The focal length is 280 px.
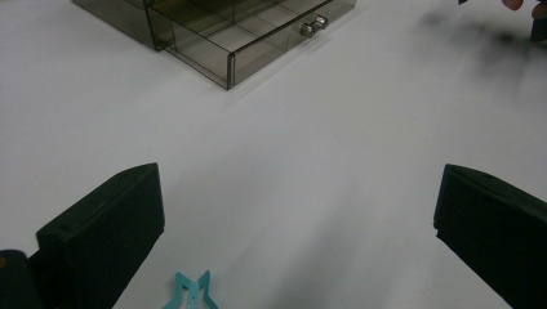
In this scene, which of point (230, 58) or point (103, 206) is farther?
point (230, 58)

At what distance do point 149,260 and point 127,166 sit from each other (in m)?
0.060

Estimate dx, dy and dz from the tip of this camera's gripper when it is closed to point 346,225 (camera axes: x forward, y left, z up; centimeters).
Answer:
(4.6, -3.2, -3.3)

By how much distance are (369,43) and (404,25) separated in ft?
0.239

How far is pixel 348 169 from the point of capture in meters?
0.185

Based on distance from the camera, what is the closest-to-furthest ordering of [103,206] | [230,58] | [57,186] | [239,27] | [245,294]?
1. [103,206]
2. [245,294]
3. [57,186]
4. [230,58]
5. [239,27]

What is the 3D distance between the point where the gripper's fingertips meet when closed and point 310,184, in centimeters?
6.3

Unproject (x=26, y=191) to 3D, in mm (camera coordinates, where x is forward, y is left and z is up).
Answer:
(151, 134, -20)

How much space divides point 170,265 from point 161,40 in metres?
0.186

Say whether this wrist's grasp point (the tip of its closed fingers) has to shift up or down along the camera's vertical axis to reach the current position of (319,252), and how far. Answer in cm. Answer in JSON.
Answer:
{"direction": "down", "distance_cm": 4.5}

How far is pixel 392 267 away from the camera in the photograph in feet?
0.484

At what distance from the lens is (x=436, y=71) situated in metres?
0.271

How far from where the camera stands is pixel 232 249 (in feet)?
0.474

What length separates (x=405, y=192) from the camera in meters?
0.178

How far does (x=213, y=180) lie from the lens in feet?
0.551

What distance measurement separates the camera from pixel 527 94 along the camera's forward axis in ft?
0.858

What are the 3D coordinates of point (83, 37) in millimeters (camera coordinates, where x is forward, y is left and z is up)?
(242, 166, 102)

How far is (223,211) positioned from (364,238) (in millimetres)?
80

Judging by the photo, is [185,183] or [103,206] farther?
[185,183]

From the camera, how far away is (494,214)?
0.225ft

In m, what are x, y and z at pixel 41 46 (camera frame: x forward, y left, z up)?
(0.228, 0.190, 0.089)

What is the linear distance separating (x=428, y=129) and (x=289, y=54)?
0.136 m

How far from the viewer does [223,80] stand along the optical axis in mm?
220

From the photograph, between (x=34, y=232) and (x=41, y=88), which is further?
(x=41, y=88)

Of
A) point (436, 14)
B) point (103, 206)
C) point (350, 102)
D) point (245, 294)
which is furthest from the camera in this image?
point (436, 14)

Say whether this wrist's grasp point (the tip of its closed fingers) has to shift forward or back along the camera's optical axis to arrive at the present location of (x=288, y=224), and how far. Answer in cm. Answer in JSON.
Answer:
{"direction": "forward", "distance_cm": 4.3}

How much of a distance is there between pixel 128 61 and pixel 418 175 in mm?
239
